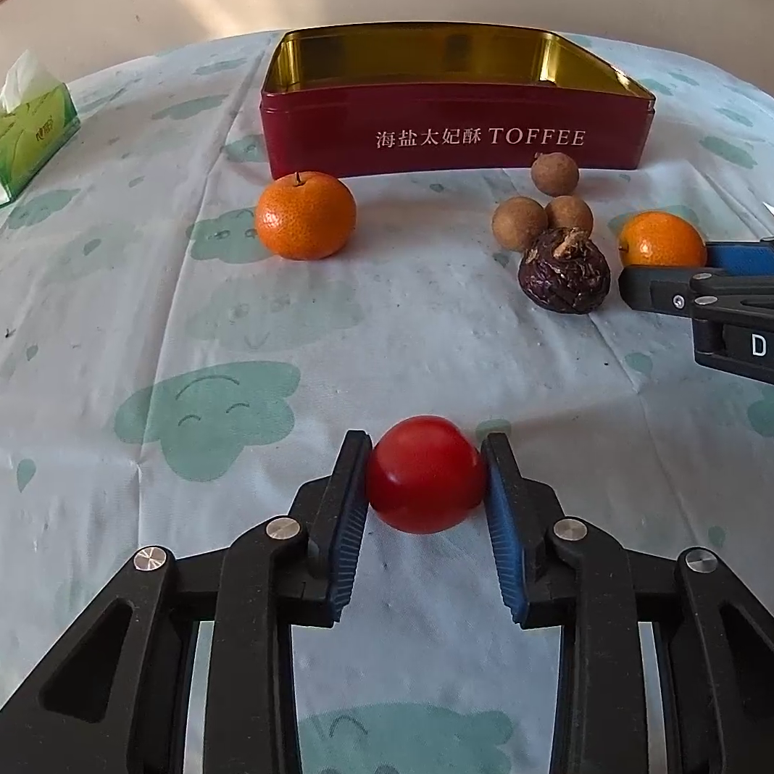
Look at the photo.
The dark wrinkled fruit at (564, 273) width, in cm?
3.4 cm
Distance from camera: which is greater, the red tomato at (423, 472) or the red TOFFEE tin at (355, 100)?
the red TOFFEE tin
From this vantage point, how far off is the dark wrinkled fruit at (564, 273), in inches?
6.2 in
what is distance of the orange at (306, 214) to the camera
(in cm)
16.3 cm
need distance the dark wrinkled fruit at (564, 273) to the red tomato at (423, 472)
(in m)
0.095 m
